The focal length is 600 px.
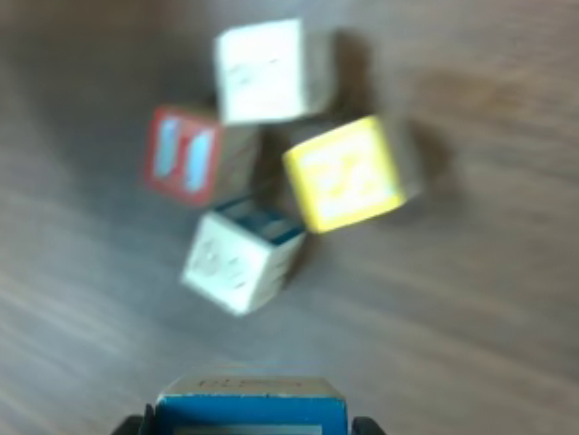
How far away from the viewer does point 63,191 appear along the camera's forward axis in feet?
0.936

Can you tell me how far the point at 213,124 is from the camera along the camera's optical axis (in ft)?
0.684

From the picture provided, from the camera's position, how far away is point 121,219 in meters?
0.273

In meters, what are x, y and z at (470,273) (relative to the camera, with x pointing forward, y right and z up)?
(0.211, 0.062, -0.019)

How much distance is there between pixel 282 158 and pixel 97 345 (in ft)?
0.478

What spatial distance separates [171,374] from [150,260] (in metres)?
0.057

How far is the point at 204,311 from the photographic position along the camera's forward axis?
0.867 feet

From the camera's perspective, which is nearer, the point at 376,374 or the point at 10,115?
the point at 376,374

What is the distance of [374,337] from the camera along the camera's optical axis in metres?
0.232

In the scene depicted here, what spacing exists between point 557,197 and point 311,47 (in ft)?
0.301

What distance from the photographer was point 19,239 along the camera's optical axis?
30.7 centimetres

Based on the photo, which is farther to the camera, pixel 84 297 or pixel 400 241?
pixel 84 297

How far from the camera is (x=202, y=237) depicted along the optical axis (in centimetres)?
22.0

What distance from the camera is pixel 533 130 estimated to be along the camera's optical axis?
19.3 centimetres

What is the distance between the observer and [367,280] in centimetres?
22.8

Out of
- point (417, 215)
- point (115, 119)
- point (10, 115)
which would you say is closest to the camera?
point (417, 215)

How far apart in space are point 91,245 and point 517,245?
19.0cm

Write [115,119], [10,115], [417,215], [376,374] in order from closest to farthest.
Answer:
[417,215], [376,374], [115,119], [10,115]

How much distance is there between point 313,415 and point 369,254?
144 millimetres

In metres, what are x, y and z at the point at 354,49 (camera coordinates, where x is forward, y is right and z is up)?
(0.211, 0.022, 0.058)

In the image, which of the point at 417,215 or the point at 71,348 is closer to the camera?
the point at 417,215

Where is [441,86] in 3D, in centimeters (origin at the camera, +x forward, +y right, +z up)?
(20.2, 5.0, 4.3)

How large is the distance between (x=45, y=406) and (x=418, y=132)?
257 millimetres
